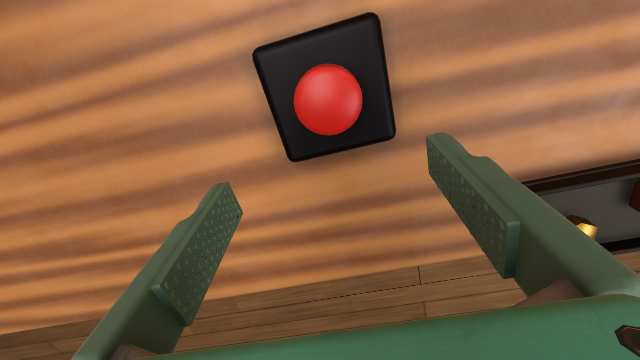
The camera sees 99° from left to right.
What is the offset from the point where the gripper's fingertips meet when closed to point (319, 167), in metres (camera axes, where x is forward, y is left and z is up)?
(0.123, 0.004, 0.011)

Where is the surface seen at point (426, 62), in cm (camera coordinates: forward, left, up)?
(22.1, -8.6, 9.5)

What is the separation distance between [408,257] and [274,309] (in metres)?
1.411

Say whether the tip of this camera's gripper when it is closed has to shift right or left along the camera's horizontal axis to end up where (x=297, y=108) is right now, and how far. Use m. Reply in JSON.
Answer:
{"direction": "left", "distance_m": 0.021}

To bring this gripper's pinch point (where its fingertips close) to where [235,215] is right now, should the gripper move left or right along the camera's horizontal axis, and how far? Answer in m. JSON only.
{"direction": "left", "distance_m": 0.050}

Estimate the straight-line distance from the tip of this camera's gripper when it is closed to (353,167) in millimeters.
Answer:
126

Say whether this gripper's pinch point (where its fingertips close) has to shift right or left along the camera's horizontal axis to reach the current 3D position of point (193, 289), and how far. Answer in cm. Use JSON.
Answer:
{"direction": "left", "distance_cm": 5.2}

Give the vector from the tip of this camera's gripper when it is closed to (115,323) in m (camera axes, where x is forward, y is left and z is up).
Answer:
(-0.069, 0.061, -0.042)

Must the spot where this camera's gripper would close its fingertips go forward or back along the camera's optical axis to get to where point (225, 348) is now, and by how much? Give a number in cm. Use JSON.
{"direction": "back", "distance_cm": 9.7}

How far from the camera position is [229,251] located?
1.074 ft

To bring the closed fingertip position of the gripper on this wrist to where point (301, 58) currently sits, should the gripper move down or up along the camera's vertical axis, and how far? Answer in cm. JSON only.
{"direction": "up", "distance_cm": 9.0}

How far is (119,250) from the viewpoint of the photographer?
33.2 cm

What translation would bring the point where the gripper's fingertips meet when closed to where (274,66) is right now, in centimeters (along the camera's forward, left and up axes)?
(6.1, 3.8, 8.5)

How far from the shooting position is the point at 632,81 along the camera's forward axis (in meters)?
0.222

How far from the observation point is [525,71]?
0.726 ft

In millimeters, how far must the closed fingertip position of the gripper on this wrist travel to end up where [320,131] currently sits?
77

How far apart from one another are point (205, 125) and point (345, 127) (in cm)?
13.2

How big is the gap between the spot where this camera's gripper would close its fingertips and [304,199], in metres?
0.145

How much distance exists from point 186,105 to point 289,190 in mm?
124

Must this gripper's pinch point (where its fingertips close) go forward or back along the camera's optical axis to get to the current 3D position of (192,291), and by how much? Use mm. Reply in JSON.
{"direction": "back", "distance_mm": 44}
